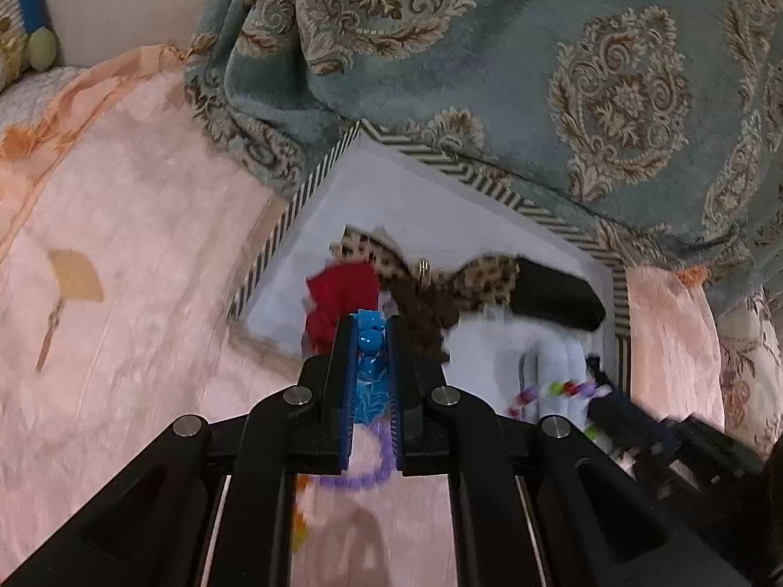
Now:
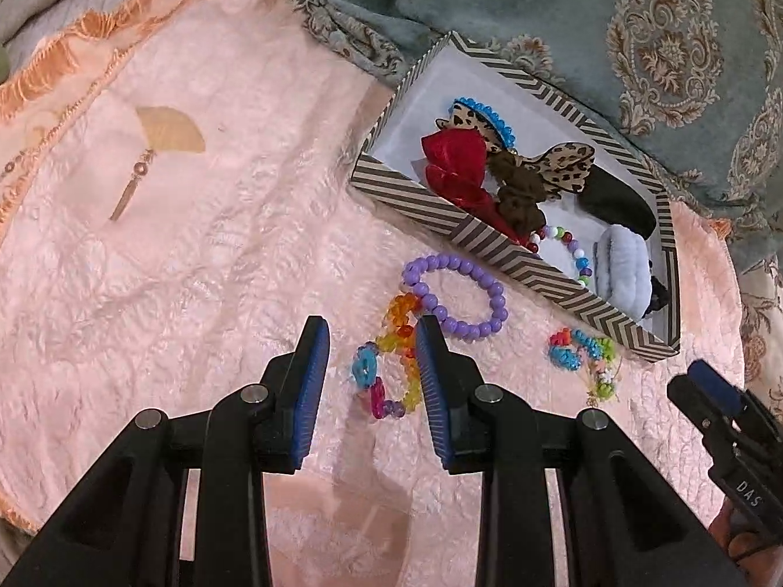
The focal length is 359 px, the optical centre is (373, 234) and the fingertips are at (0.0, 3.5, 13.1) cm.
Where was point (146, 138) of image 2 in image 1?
[57, 284]
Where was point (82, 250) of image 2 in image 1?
[18, 396]
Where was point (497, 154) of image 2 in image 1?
[398, 281]
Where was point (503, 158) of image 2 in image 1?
[404, 286]
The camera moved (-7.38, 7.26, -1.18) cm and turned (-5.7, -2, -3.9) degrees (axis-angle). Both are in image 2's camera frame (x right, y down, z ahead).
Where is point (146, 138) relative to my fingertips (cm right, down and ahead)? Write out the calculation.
Match in image 1: (57, 284)
Lens distortion: too large to triangulate
Depth by eye ≈ 21.5 cm
Right of the camera ≈ -16.5 cm
Down from the camera ≈ -7.0 cm
From the fingertips = (right, down, depth) - fingertips = (-16.5, -7.0, 21.5) - (0.0, 3.5, 13.1) = (-16.5, -10.5, 8.4) cm
Would closing now pinch that exact spot? no
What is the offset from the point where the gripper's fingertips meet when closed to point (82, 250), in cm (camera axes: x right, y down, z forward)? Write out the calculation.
Match in image 1: (18, 396)
Lens distortion: too large to triangulate
Depth by eye ≈ 16.3 cm
Right of the camera ≈ -17.6 cm
Down from the camera ≈ 1.0 cm
From the fingertips = (right, down, depth) - fingertips = (-17.6, 1.0, 16.3) - (0.0, 3.5, 13.1) = (-17.6, -2.5, 3.2) cm
Would closing now pinch that exact spot? no
